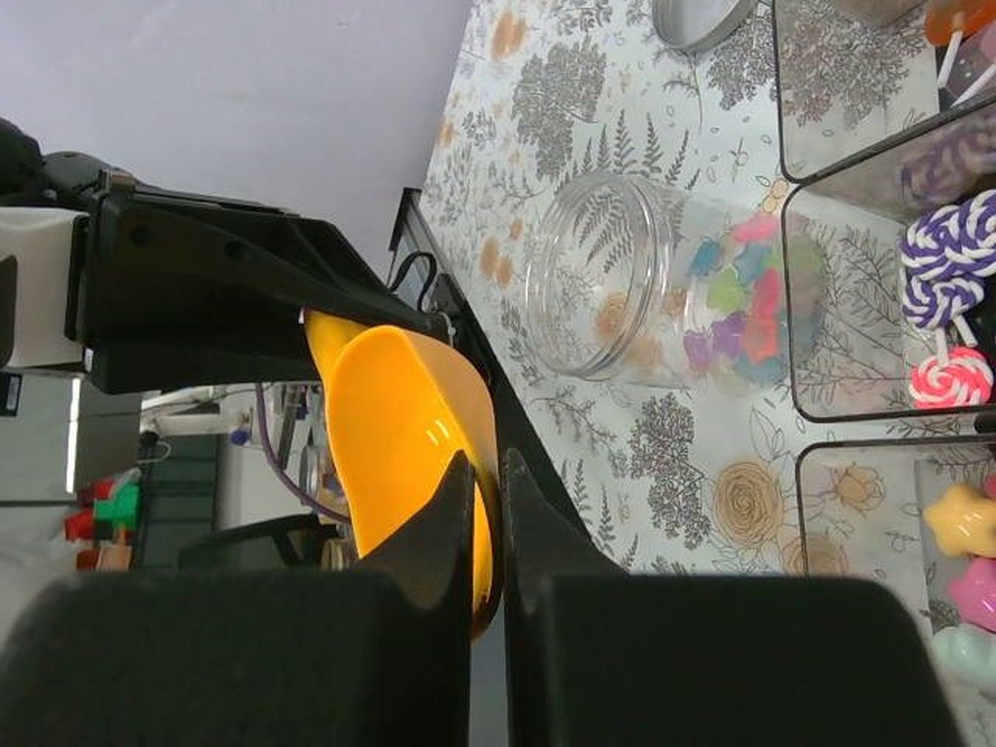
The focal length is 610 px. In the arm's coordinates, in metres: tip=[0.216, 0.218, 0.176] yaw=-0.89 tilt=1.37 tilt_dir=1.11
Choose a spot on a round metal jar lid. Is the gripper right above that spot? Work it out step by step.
Round metal jar lid: at (690, 27)
Going straight down, the gripper lands at: (903, 477)
Error right in the image ≈ -0.077 m
Error up in the image ≈ 0.256 m
Image right, in the arm's axes = (cos(yaw), sin(yaw)) = (cos(-0.89), sin(-0.89)) = (0.629, -0.777)
Image up, in the arm's axes = (-sin(yaw), cos(yaw)) = (0.777, 0.629)
Move = error right * image right + error up * image up = -0.077 * (0.629, -0.777) + 0.256 * (0.777, 0.629) = (0.150, 0.221) m
Goal = tip + move = (0.216, 0.218) + (0.150, 0.221) = (0.366, 0.439) m
Length of the move = sqrt(0.150^2 + 0.221^2) = 0.267 m
Lined up (within 0.02 m)? 0.267 >= 0.02, so no
